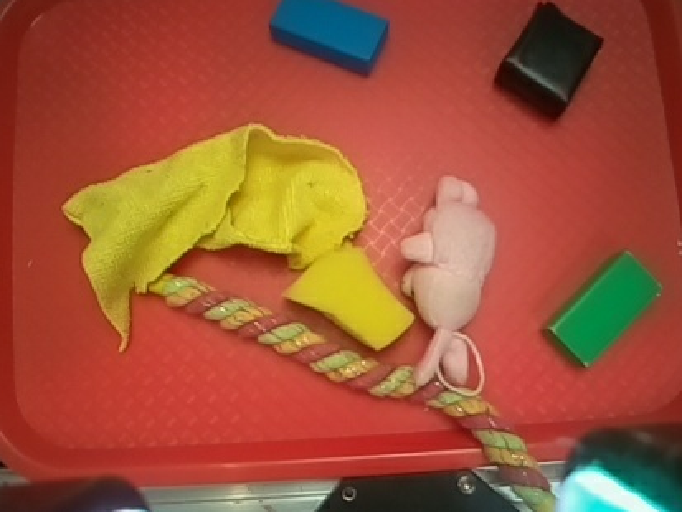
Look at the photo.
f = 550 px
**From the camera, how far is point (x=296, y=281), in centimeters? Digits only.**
27

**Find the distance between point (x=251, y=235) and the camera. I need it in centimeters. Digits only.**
28

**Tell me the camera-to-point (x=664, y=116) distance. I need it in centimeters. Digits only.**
31

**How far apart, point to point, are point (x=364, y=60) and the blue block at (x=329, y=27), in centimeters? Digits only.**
3

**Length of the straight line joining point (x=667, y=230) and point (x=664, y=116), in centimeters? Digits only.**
7

